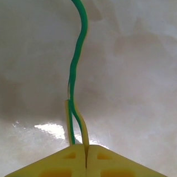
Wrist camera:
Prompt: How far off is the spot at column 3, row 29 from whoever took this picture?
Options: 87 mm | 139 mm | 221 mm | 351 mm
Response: 87 mm

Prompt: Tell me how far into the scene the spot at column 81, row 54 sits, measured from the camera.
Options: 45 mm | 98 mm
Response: 98 mm

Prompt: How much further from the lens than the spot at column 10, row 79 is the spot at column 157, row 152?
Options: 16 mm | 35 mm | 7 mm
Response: 35 mm

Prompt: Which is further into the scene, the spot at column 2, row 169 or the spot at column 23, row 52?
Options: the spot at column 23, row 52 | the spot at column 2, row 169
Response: the spot at column 2, row 169

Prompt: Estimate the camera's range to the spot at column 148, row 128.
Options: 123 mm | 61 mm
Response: 123 mm

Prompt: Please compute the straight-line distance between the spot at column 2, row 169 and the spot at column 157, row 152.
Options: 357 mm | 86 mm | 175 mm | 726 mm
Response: 86 mm

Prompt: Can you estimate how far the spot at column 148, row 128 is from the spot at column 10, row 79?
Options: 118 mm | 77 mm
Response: 77 mm

